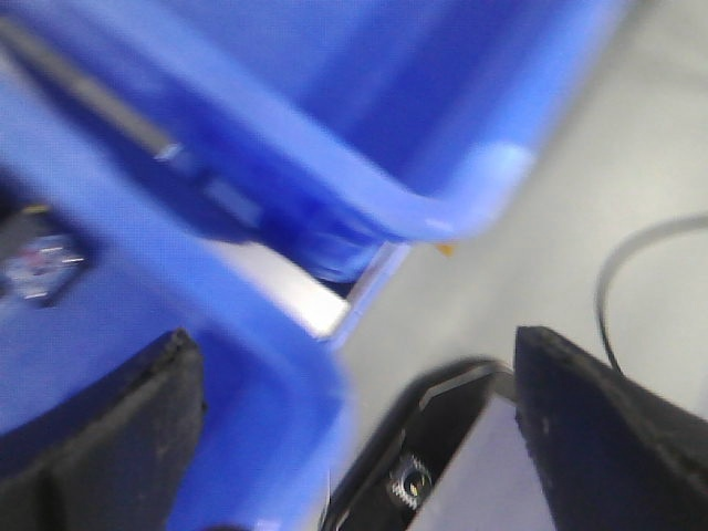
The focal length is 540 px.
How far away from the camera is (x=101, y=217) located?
0.16 metres

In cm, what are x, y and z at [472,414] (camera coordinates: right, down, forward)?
(21.0, 30.8, 97.0)

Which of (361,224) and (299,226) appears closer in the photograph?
(361,224)

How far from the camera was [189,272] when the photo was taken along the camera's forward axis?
159 millimetres

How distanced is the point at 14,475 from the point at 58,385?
259 millimetres

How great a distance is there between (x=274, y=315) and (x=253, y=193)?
0.12 metres

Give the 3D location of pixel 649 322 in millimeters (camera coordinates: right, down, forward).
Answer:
(650, 180, 1206)

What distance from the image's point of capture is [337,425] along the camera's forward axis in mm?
160

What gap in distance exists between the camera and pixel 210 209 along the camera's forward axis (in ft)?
1.01

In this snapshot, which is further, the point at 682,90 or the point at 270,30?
the point at 682,90

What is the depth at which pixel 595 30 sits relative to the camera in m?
0.21

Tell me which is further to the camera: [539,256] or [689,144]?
[689,144]

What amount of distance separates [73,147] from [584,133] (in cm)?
132.1

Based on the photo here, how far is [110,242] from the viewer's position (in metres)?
0.16

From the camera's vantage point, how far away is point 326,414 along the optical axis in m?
0.16

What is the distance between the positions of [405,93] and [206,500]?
0.887 feet

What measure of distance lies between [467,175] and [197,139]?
143 millimetres

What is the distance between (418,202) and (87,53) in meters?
0.12

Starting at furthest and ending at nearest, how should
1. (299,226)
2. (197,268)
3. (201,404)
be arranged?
(299,226) → (197,268) → (201,404)

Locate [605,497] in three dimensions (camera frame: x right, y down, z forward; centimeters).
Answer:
(3.7, 3.8, 8.1)

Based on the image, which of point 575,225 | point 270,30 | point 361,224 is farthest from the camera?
point 575,225

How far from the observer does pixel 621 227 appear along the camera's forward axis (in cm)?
124.9

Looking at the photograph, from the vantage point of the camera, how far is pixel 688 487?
0.06 m
